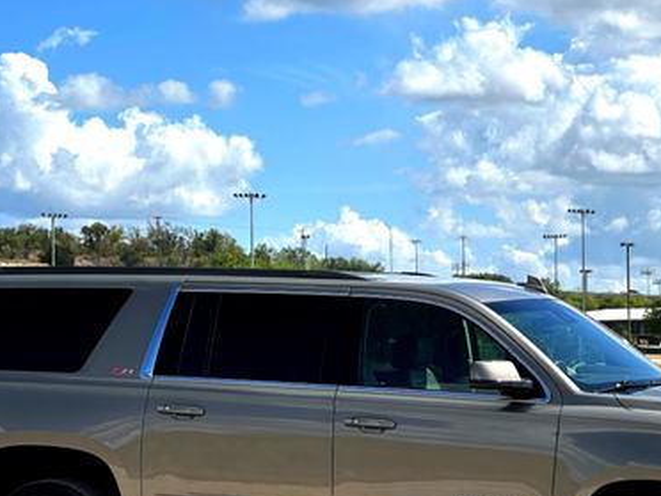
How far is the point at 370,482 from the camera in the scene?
347 inches

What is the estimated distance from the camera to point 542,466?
333 inches

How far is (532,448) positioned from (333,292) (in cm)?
148

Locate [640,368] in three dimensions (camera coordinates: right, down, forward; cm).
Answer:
(174, 68, 929)

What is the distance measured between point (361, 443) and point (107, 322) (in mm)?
1837

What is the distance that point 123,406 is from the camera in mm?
9466

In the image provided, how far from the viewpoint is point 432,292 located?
9022mm

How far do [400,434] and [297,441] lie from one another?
0.60m

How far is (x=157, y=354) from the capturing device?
956cm

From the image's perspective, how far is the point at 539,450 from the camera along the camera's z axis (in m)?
8.46

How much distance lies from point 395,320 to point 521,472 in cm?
115

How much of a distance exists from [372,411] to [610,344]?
1.55 meters

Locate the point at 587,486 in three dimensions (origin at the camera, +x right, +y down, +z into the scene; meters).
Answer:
(1.30, 1.20, 8.36)

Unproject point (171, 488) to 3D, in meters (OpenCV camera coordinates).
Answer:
(-0.89, 1.34, 9.29)

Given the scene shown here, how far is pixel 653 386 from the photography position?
8.91 metres

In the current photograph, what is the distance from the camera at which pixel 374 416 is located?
8.83m

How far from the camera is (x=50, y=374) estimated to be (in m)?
9.75

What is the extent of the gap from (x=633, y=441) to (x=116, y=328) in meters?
3.15
